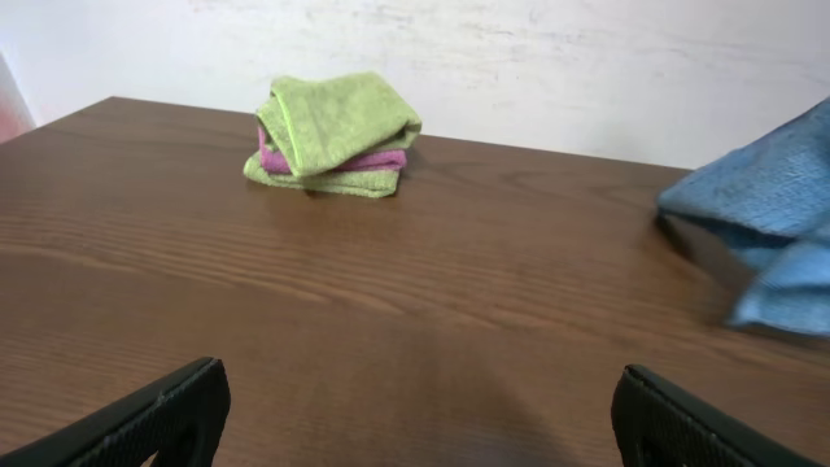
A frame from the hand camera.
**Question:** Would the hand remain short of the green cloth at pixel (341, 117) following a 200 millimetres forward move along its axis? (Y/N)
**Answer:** Y

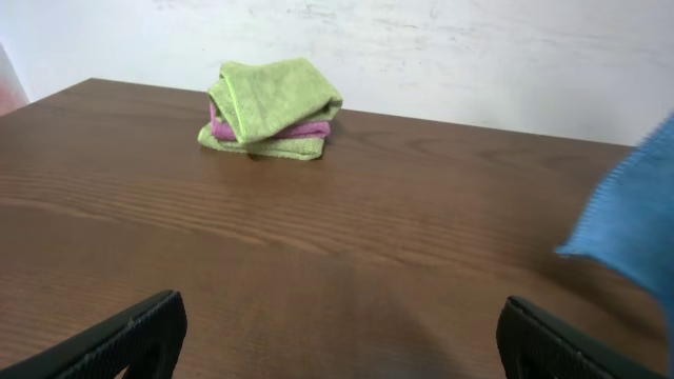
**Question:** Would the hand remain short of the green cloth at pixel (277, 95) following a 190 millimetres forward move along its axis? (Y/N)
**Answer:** Y

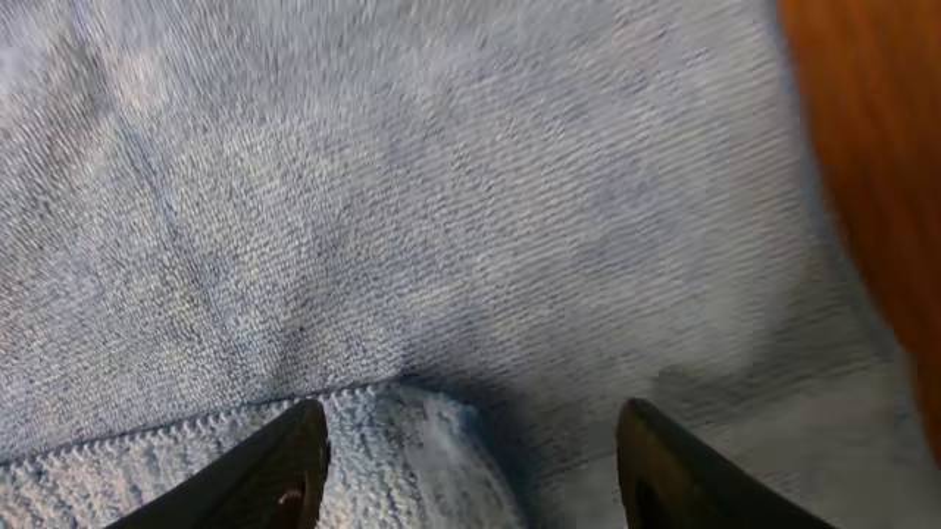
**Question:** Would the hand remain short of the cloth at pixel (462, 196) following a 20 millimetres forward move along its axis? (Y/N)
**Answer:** Y

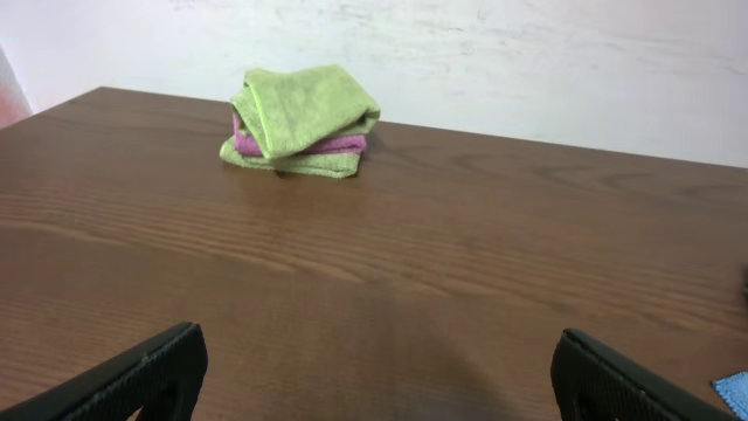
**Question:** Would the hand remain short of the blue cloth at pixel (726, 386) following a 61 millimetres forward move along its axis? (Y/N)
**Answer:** Y

